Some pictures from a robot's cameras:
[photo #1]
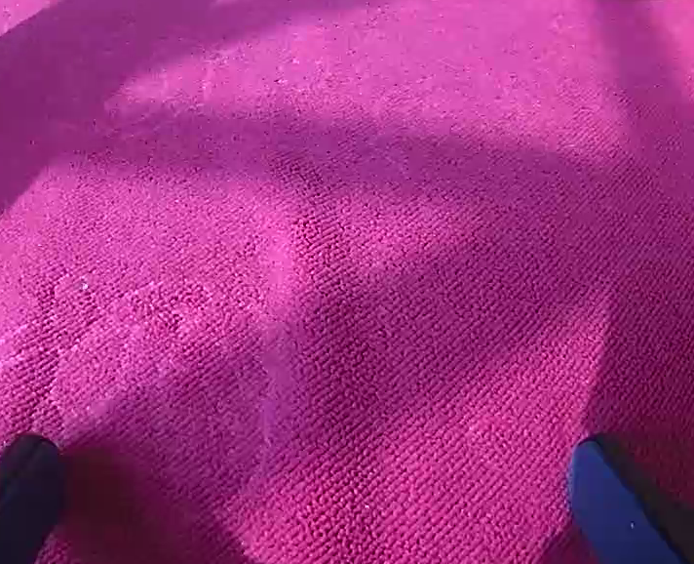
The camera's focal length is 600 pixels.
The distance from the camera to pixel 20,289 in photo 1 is 13.1 cm.
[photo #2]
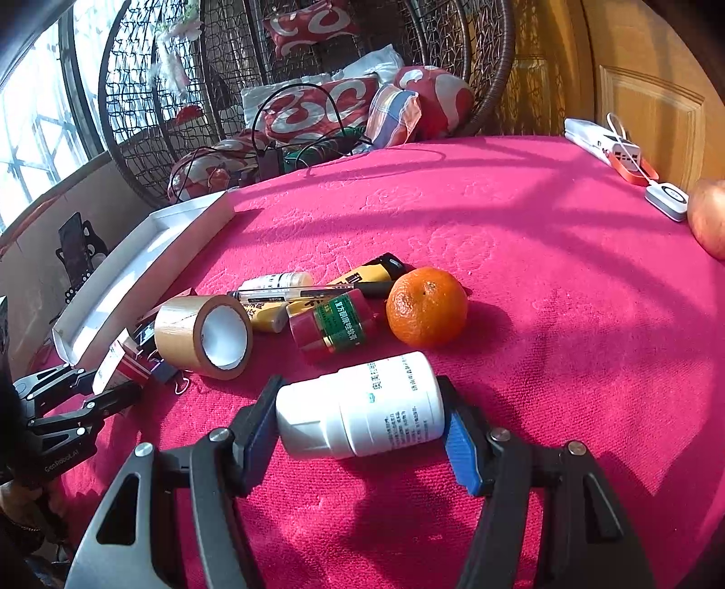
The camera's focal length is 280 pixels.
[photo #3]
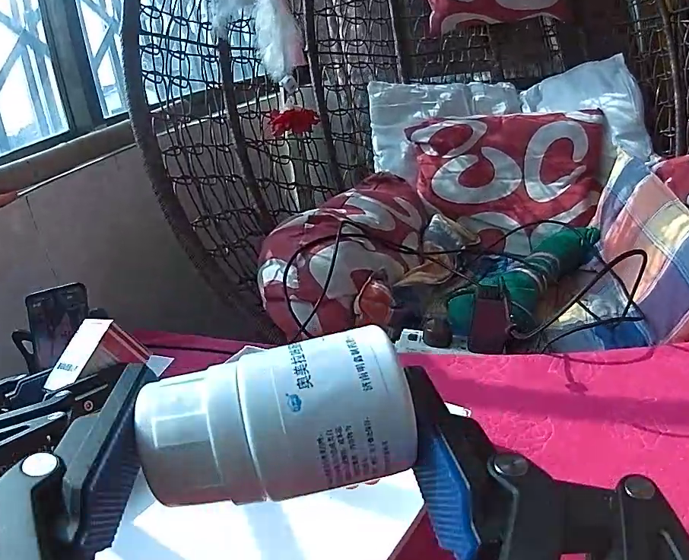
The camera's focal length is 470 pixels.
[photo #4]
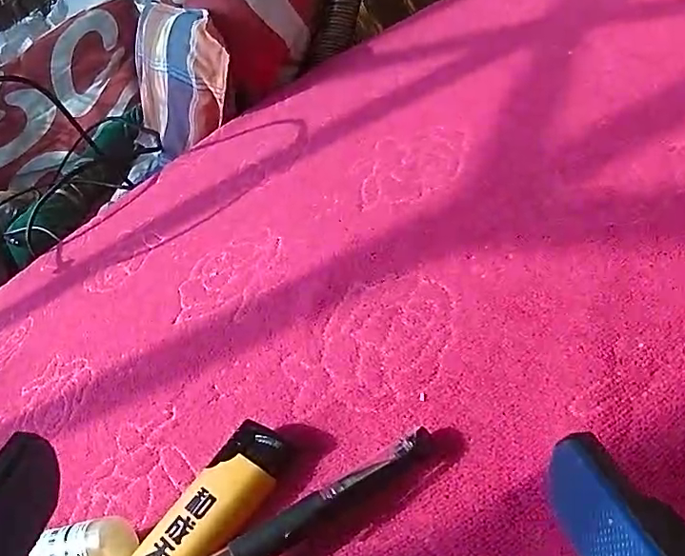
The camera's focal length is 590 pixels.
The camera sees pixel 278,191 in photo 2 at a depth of 37.5 cm.
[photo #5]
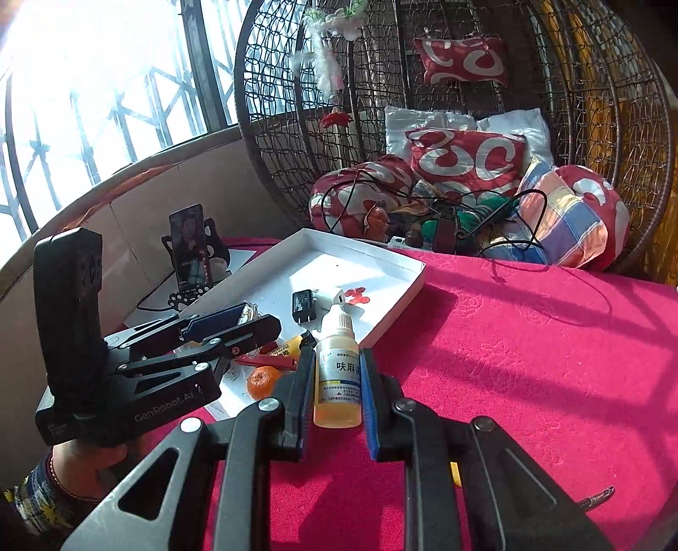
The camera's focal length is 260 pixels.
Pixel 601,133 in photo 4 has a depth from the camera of 22.6 cm.
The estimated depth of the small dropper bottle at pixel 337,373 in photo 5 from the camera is 10.9 cm.
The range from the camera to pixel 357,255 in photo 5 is 41.5 cm.
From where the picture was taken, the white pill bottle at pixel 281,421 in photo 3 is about 8.9 cm away.
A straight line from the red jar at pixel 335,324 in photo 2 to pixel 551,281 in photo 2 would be 13.6 cm long.
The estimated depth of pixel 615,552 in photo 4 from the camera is 8.3 cm.
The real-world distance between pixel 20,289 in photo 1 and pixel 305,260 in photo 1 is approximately 7.0 cm.
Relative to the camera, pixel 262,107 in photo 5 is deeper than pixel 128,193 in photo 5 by 10.6 cm.
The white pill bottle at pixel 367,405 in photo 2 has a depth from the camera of 9.0 cm.
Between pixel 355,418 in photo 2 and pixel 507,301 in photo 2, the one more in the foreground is pixel 355,418 in photo 2.
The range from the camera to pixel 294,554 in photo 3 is 30.2 cm.
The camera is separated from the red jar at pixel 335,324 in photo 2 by 13.5 cm.
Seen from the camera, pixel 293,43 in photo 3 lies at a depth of 59.4 cm.
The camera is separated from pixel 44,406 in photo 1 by 11.5 cm.
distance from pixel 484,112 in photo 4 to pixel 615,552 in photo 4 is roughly 23.7 cm
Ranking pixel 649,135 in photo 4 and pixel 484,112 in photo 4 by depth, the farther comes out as pixel 484,112 in photo 4.
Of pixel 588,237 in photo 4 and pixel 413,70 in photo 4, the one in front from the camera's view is pixel 588,237 in photo 4.
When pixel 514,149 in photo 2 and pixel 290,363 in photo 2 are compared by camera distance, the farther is pixel 514,149 in photo 2.
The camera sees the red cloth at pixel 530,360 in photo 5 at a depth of 21.8 cm.
